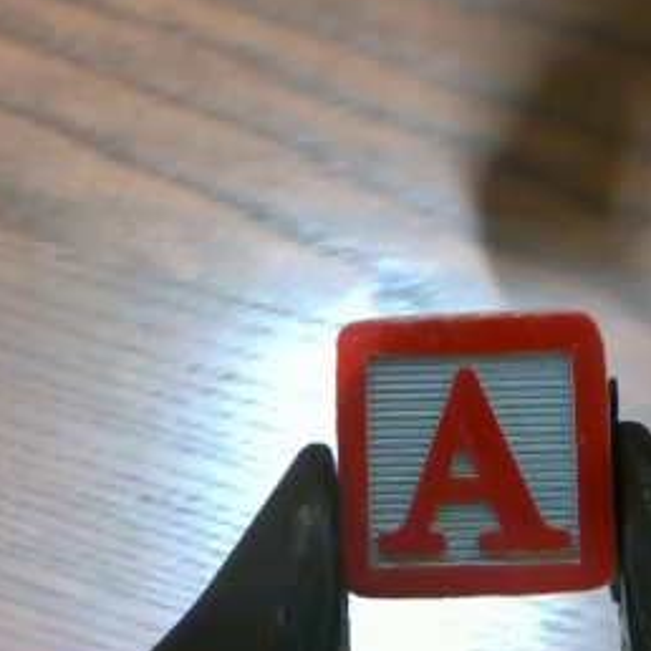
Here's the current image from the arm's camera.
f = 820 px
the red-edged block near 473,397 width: 3 cm
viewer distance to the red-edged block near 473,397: 9 cm
